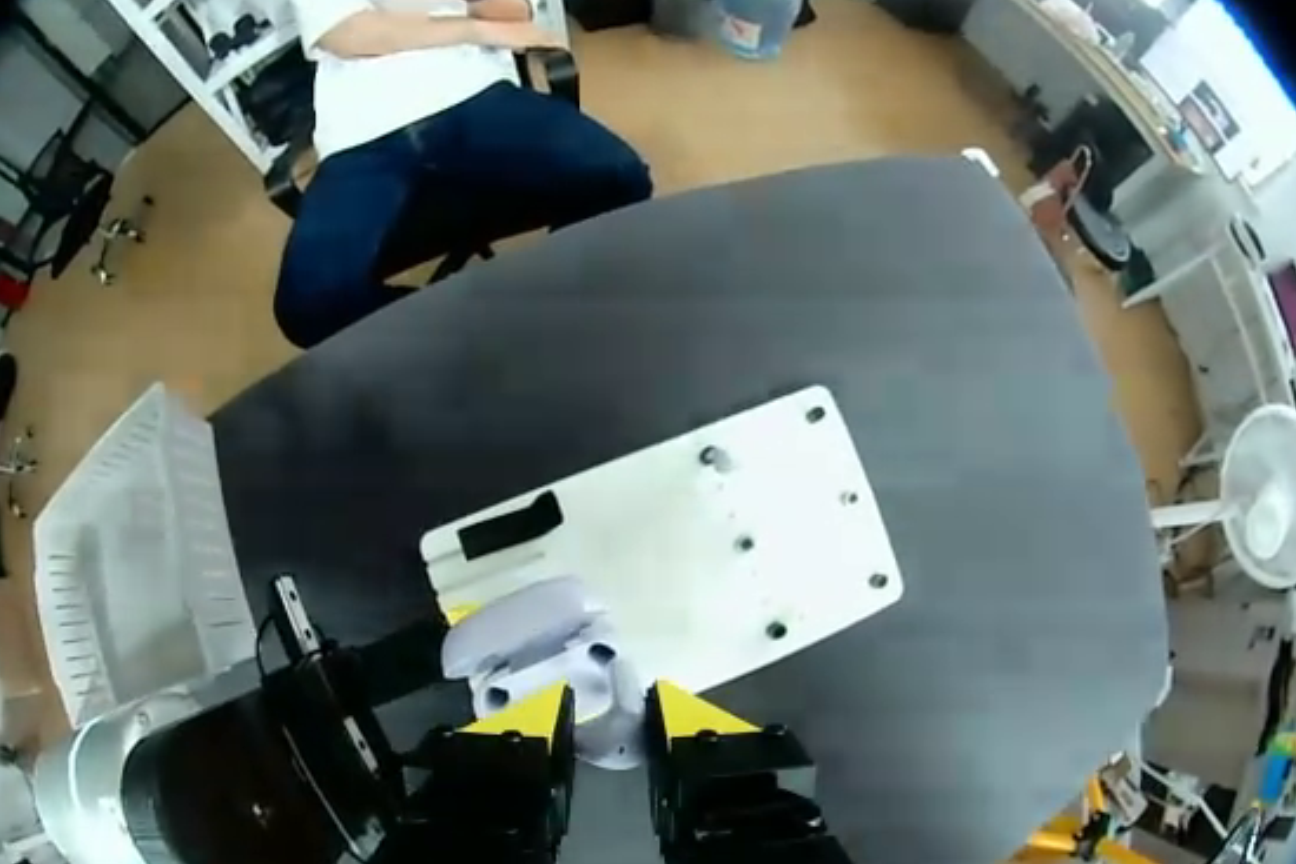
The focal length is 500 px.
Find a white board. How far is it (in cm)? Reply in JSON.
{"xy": [726, 561], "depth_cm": 31.3}
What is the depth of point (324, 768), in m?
0.134
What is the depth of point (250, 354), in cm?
117.5
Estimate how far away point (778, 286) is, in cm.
33.9
